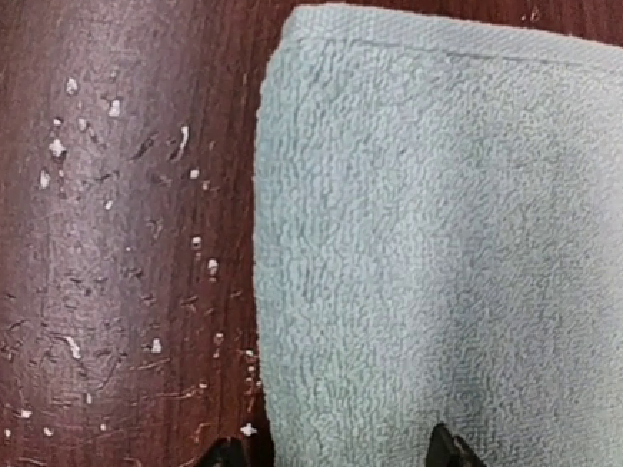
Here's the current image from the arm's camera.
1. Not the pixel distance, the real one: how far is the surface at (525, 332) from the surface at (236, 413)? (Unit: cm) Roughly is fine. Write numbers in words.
Seven centimetres
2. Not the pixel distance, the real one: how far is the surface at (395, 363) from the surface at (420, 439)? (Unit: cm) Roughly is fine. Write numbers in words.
Two centimetres
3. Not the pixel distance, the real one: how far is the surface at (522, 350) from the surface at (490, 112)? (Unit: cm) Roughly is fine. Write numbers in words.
Five centimetres
